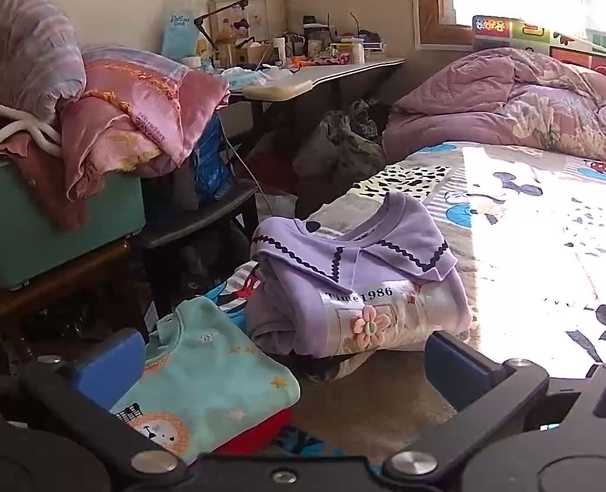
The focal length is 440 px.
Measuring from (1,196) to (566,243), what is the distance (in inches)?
43.90

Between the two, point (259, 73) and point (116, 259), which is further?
point (259, 73)

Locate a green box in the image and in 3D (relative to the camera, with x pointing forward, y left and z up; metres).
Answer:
(47, 230), at (0.845, 0.554, 0.031)

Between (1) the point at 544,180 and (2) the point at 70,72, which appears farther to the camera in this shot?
(1) the point at 544,180

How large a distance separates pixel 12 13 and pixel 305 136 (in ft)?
4.458

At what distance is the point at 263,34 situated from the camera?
1820mm

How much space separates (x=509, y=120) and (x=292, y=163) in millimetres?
963

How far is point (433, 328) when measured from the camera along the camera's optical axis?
17.88 inches

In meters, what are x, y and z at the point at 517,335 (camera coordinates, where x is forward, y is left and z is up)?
(0.539, -0.291, -0.122)

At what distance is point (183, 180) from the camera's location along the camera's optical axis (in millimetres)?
1141

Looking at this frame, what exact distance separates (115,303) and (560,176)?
1.240 m

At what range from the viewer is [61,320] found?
0.969 m

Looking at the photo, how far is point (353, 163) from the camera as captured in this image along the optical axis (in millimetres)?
1701

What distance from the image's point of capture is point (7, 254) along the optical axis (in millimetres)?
789

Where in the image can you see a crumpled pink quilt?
(576, 119)

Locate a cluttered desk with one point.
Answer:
(311, 71)

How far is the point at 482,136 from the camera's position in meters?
1.329

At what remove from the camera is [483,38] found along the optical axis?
4.951 feet

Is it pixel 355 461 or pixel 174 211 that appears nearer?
pixel 355 461

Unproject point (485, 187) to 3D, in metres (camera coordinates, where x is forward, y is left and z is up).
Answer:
(0.991, -0.441, 0.139)
